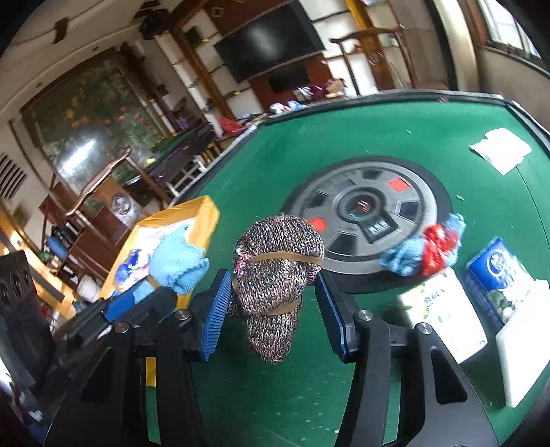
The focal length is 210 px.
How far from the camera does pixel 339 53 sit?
162.3cm

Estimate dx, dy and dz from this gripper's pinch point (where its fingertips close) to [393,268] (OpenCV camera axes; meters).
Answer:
(0.098, -0.001, 0.022)

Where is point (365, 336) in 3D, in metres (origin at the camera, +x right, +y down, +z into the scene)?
(0.035, 0.041, 0.065)

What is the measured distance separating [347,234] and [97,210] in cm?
321.3

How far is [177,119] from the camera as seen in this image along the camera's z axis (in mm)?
3052

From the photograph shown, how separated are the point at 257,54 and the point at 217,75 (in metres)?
0.798

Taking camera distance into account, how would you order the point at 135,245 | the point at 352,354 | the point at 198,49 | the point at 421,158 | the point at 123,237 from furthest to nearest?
the point at 198,49
the point at 123,237
the point at 135,245
the point at 421,158
the point at 352,354

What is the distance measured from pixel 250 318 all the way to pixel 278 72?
273.9 cm

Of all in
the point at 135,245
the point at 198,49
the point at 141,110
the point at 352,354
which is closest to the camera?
the point at 352,354

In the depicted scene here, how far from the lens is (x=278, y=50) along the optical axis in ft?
5.820

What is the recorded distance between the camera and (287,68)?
2.004 meters

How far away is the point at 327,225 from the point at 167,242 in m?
0.181

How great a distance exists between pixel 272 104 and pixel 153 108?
6.721 feet

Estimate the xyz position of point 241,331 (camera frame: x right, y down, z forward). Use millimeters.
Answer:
(-32, 112, 201)

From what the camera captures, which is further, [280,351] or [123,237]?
[123,237]

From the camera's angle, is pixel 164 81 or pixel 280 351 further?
pixel 164 81

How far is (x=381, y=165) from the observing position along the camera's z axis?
0.281 m

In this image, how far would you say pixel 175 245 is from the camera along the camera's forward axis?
14.7 cm

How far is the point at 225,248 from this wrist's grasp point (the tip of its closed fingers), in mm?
194

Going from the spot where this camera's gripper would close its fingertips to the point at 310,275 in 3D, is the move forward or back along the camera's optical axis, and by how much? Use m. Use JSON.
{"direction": "back", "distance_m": 0.019}

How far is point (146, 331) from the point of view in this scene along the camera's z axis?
0.065 m

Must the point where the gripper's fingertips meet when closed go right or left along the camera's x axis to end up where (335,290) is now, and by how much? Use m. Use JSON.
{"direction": "right", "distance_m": 0.029}

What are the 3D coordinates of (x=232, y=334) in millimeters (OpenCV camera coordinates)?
(-43, 117, 204)

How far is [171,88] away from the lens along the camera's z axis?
9.114ft

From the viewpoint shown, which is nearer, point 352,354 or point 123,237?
point 352,354

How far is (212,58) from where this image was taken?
216.7 cm

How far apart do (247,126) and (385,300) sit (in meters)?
2.832
